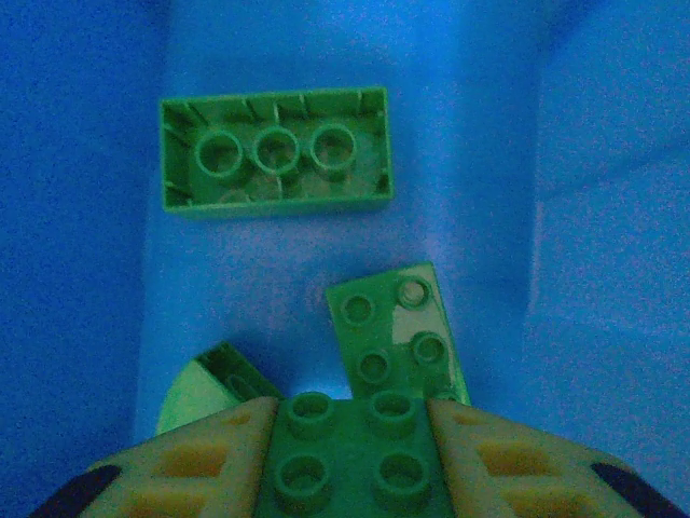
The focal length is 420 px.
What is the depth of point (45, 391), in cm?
9.9
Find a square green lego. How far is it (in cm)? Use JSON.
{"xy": [358, 458], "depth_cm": 7.4}
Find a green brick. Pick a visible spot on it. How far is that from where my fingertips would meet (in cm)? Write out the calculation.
Where the fingertips would meet: pixel (352, 420), depth: about 9.3 cm
Green brick: pixel (288, 151), depth: about 13.0 cm
Ahead = object depth - fingertip depth = 13.0 - 9.3 = 3.7 cm
Right of the fingertips: about -1.9 cm
Down from the fingertips: about -6.9 cm
Total distance = sqrt(ahead^2 + right^2 + down^2) = sqrt(3.7^2 + (-1.9)^2 + (-6.9)^2) = 8.1 cm
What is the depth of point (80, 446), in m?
0.109
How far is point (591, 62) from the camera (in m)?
0.115
